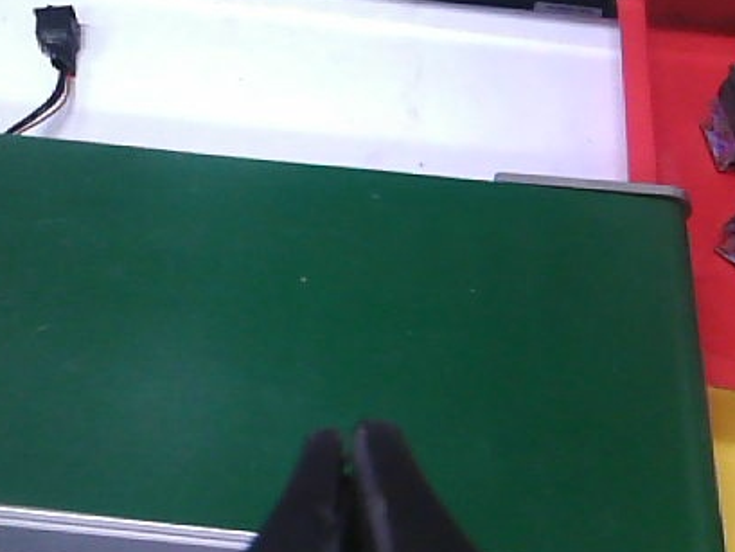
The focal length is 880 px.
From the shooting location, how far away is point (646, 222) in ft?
1.146

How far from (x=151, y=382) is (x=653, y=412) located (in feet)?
0.572

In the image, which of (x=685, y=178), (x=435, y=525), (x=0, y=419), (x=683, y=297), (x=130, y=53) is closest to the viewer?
(x=435, y=525)

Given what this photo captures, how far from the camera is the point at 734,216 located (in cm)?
40.8

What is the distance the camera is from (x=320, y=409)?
1.004ft

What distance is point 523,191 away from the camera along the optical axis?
1.161 feet

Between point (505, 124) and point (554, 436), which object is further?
point (505, 124)

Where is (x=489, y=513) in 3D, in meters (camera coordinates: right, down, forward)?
(0.040, 0.077, 0.291)

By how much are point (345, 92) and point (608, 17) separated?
6.37 inches

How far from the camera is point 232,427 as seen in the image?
301 millimetres

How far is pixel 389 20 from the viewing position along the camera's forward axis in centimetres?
49.5

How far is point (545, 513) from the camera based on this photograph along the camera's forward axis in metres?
0.292

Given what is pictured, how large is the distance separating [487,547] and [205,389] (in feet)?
0.353

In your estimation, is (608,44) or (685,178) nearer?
(685,178)

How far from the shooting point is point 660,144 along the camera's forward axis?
456 millimetres

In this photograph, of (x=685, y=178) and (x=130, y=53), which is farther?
(x=130, y=53)

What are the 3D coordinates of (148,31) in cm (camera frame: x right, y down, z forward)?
(-12.1, -13.5, 48.3)

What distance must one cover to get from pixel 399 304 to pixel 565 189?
85mm

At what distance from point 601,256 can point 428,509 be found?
0.874 feet

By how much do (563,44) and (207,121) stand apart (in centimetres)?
20.1

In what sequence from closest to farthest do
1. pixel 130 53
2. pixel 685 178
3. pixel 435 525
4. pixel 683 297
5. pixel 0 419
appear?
pixel 435 525, pixel 0 419, pixel 683 297, pixel 685 178, pixel 130 53

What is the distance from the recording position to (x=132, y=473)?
29.2cm

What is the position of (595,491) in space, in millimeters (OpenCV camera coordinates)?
(75, 71, 296)
